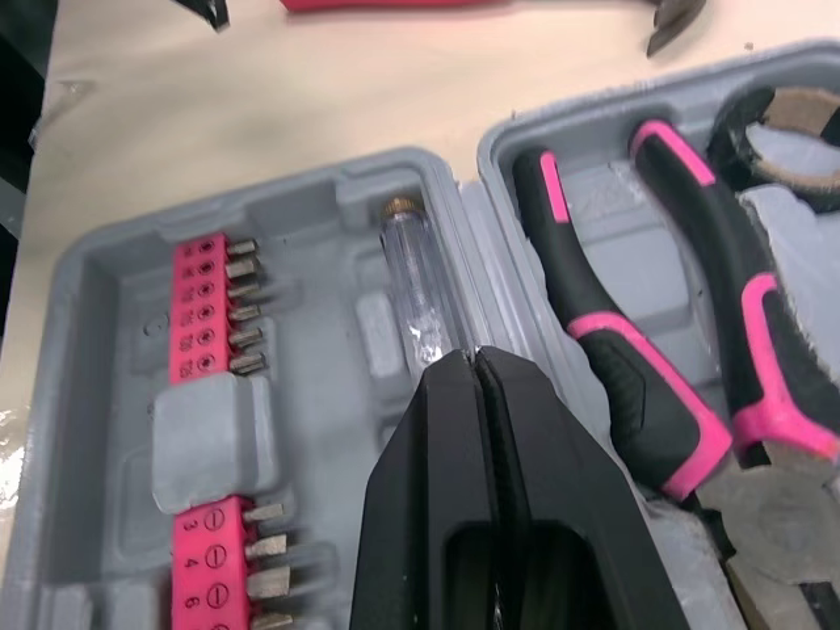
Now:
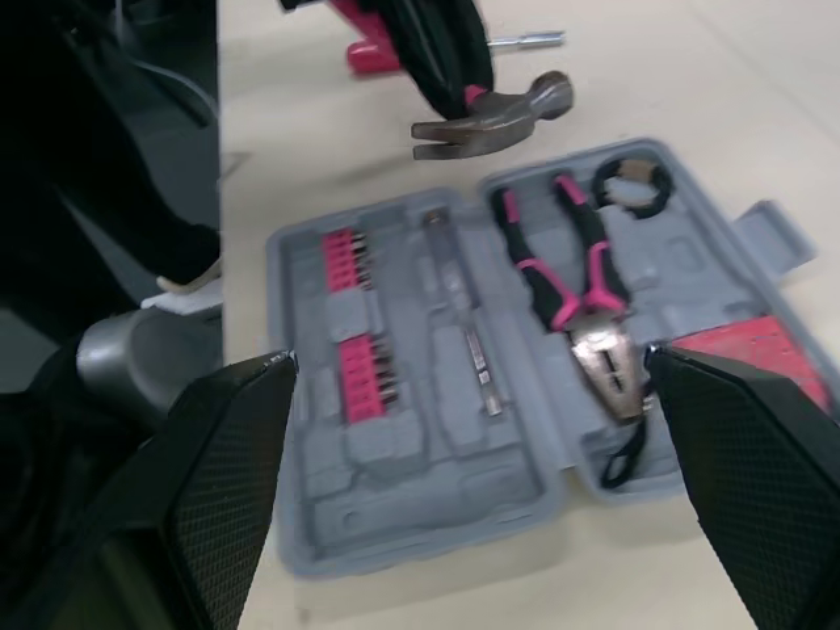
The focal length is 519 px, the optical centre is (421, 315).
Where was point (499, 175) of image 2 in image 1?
[525, 120]
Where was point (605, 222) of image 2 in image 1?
[763, 224]
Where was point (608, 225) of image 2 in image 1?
[767, 230]
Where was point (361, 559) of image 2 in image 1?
out of view
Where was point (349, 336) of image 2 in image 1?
[199, 500]
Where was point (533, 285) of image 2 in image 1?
[607, 377]
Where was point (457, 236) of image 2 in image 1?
[442, 250]
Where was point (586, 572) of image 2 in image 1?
out of view
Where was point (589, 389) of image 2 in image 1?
out of view
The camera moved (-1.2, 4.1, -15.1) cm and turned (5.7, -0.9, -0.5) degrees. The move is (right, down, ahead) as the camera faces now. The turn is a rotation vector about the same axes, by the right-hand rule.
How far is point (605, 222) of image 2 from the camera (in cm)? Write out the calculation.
Same point in image 1: (763, 224)
Lens distortion: small
With the camera's turn undone = (763, 224) rotated by (-5.7, 0.9, 0.5) degrees = (771, 279)
Parallax in x = 771 - 605 = 166 px
Pixels from centre = 771 - 421 = 350 px
Depth = (focal length · move right - pixels from centre · move ahead) / parallax = (519 · (-1.2) - 350 · (-15.1)) / 166 = (-622.8 - (-5285)) / 166 = 4662.2 / 166 = 28.1 cm
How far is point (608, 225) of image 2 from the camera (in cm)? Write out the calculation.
Same point in image 1: (767, 230)
Lens distortion: small
With the camera's turn undone = (767, 230) rotated by (-5.7, 0.9, 0.5) degrees = (776, 285)
Parallax in x = 776 - 608 = 168 px
Pixels from centre = 776 - 421 = 355 px
Depth = (focal length · move right - pixels from centre · move ahead) / parallax = (519 · (-1.2) - 355 · (-15.1)) / 168 = (-622.8 - (-5360.5)) / 168 = 4737.7 / 168 = 28.2 cm
